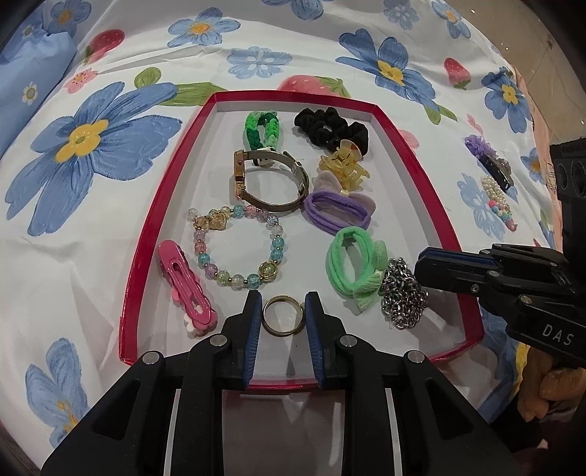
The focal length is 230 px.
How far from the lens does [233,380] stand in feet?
0.213

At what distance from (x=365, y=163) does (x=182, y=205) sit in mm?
175

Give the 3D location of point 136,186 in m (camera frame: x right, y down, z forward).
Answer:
(-0.125, -0.047, 0.161)

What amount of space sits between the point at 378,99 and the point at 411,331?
344mm

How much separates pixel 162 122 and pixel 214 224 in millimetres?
159

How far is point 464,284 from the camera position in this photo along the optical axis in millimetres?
91

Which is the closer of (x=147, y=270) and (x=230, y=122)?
(x=147, y=270)

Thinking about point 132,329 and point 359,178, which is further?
point 359,178

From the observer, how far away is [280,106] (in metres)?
0.243

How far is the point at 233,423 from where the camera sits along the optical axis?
8.6 centimetres

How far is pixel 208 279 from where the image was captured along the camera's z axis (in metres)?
0.131

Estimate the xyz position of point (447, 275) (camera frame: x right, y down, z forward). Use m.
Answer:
(0.092, 0.019, 0.100)

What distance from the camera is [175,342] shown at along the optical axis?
107mm

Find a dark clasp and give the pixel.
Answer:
(489, 160)

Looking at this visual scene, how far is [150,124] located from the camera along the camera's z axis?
0.653 feet

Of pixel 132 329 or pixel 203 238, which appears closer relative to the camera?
pixel 132 329

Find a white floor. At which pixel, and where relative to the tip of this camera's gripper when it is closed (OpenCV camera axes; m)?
(122, 219), offset (-0.124, -0.051, 0.012)

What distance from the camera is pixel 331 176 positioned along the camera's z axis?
0.550 ft

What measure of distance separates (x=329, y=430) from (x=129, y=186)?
0.228 m
